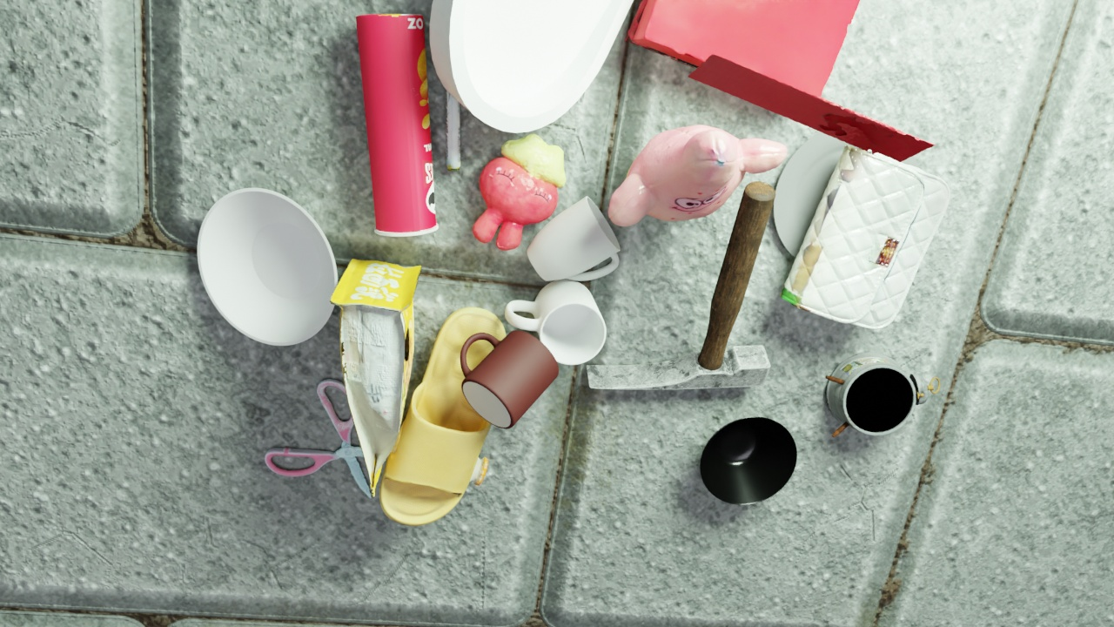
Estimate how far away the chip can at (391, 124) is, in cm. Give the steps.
Opposite edges: (389, 13), (403, 235)
Physical span across the line of sight ≈ 23.4 cm
Span in the image = √((403 - 389)² + (235 - 13)²) = 222 px
Focal length ≈ 800 px
Depth = focal length · physical span / span in the image = 800 · 23.4 / 222 = 84.3 cm
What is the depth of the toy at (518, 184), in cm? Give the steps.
Opposite edges: (512, 139), (512, 249)
Physical span across the line of sight ≈ 12.2 cm
Span in the image = 249 - 139 = 110 px
Depth = focal length · physical span / span in the image = 800 · 12.2 / 110 = 88.7 cm
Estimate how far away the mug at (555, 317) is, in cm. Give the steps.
Opposite edges: (510, 324), (587, 288)
Physical span across the line of sight ≈ 9.8 cm
Span in the image = √((587 - 510)² + (324 - 288)²) = 85 px
Depth = focal length · physical span / span in the image = 800 · 9.8 / 85 = 92.2 cm
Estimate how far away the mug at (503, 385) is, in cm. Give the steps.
Opposite edges: (462, 370), (559, 370)
Physical span across the line of sight ≈ 10.7 cm
Span in the image = 559 - 462 = 97 px
Depth = focal length · physical span / span in the image = 800 · 10.7 / 97 = 88.2 cm
